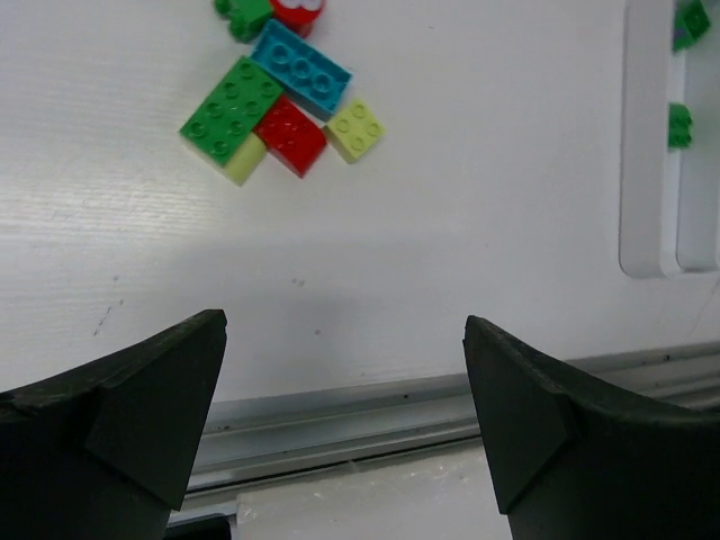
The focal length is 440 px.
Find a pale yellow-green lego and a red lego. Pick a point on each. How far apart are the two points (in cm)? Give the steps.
Pale yellow-green lego: at (251, 152), depth ≈ 28.9 cm
Red lego: at (296, 141), depth ≈ 29.4 cm
Gap in the image plane ≈ 3.0 cm
Depth gap = 29.4 - 28.9 = 0.5 cm
Total distance = √(gap in the image plane² + depth gap²) = √(3.0² + 0.5²) = 3.0 cm
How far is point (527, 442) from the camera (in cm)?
9.3
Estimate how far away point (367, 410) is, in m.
0.354
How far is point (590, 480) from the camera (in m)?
0.068
